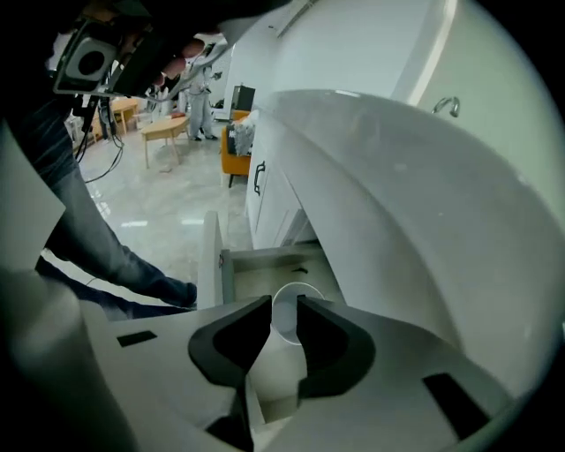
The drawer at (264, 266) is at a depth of 0.245 meters.
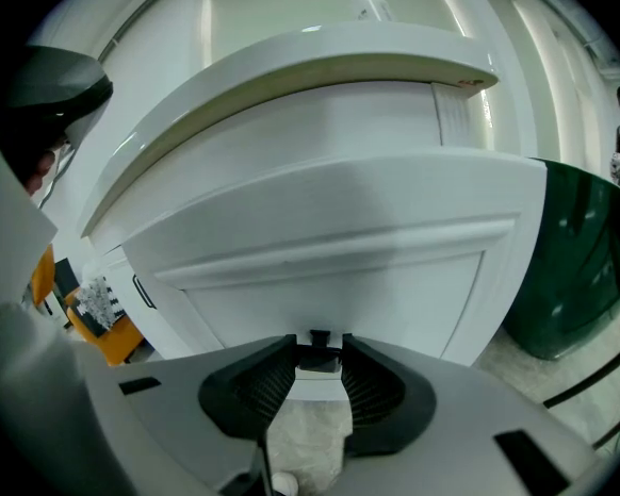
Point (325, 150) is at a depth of 0.159 meters.
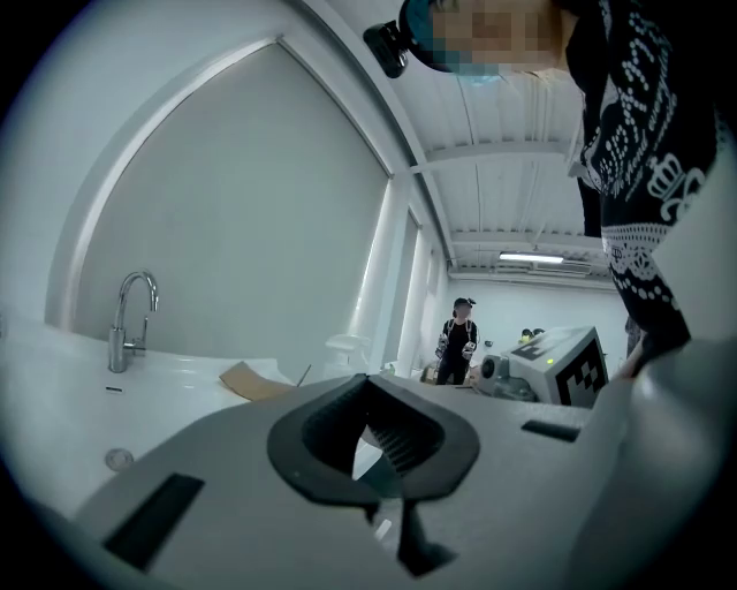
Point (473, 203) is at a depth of 2.275 meters.
